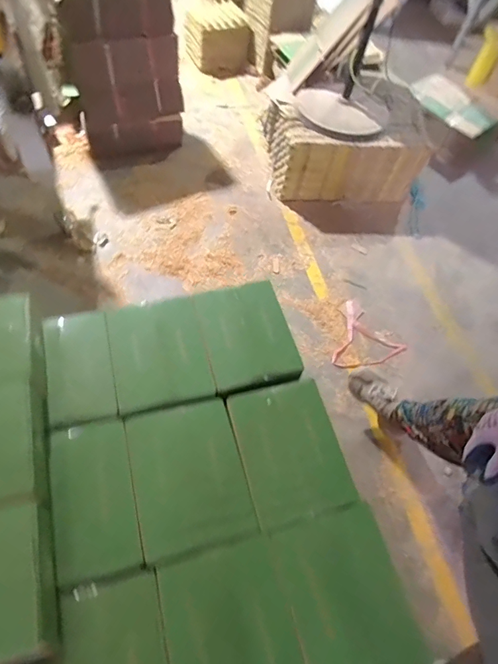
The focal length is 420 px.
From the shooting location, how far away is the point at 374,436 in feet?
4.56

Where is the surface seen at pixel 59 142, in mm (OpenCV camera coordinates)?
(-1009, -1009, 2268)

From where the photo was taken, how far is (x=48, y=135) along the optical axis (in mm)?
2253

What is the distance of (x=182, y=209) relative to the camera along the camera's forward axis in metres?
1.96

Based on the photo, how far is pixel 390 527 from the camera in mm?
1227

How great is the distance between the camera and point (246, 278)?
1.74m

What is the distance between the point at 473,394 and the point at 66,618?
1391mm

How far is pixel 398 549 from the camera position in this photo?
47.02 inches

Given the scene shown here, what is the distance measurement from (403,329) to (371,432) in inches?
18.46

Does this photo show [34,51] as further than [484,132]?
No

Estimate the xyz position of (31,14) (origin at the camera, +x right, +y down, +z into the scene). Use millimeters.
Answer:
(-718, -1047, 1401)

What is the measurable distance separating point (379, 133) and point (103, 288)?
133.8 cm

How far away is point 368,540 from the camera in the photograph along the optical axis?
0.74 meters

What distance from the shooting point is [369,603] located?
697 mm

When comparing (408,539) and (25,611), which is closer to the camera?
(25,611)

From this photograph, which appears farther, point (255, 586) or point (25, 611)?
point (255, 586)

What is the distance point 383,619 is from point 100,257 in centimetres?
149.1

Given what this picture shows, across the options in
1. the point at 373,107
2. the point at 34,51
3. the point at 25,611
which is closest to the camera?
the point at 25,611

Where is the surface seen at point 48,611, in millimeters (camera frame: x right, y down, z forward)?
(-273, 380, 577)

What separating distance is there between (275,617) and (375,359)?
1059mm

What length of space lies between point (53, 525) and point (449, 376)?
4.473 ft

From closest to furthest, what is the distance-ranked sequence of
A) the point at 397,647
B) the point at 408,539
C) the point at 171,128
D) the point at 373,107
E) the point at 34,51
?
the point at 397,647, the point at 408,539, the point at 34,51, the point at 373,107, the point at 171,128

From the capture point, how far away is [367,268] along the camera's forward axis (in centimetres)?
180.7
